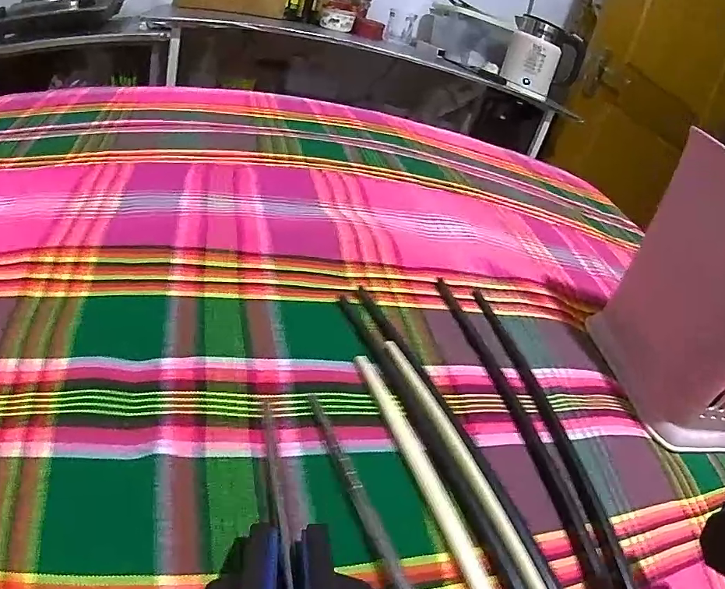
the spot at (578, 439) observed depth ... 18.5 cm
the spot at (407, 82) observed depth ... 148.0 cm
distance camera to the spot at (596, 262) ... 36.0 cm
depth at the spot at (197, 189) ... 25.8 cm
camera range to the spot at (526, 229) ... 35.1 cm
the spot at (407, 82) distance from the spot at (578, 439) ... 150.7 cm
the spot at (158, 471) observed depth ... 12.1 cm
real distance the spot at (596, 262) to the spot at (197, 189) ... 30.0 cm
